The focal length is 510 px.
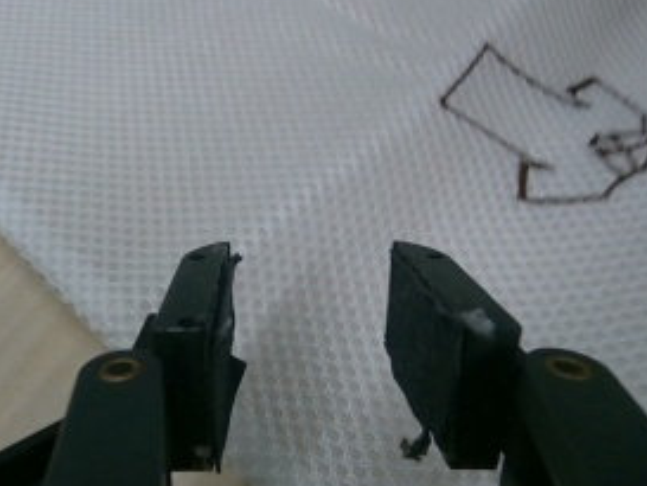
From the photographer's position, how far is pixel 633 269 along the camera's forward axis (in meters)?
0.158

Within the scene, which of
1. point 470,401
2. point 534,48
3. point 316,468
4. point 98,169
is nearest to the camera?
point 470,401

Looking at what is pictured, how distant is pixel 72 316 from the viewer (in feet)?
0.426

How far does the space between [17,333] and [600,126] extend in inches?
7.63

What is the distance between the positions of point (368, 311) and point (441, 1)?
13.9 centimetres

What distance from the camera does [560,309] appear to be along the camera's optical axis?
149 millimetres

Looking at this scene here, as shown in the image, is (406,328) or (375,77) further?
(375,77)

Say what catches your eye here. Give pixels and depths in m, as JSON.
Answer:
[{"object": "drawn arrow", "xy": [551, 141], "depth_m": 0.179}]

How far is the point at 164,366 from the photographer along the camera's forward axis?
7.1 centimetres

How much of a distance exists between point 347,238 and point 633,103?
4.73 inches

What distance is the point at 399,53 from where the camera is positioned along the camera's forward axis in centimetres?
19.4

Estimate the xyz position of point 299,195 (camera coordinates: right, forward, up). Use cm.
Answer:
(-0.8, 15.6, 1.4)

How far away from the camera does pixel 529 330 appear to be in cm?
14.0

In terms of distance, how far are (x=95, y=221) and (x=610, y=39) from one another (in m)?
0.200

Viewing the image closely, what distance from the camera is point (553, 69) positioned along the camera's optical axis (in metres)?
0.196

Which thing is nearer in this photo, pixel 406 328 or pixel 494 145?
pixel 406 328

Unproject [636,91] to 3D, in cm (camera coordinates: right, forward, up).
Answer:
(11.1, 19.6, 5.4)

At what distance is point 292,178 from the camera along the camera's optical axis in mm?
159
